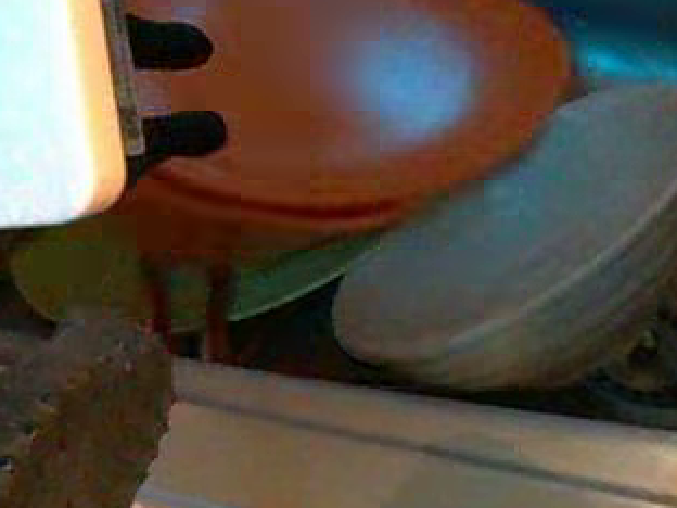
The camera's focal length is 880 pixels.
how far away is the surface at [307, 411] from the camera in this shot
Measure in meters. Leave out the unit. 0.147
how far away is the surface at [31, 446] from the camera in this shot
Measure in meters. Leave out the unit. 0.071
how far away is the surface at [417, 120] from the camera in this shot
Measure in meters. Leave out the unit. 0.362
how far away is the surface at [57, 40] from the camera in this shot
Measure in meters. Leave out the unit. 0.129
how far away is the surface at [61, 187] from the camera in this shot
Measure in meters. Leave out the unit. 0.133
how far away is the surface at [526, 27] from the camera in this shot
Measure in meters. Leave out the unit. 0.380
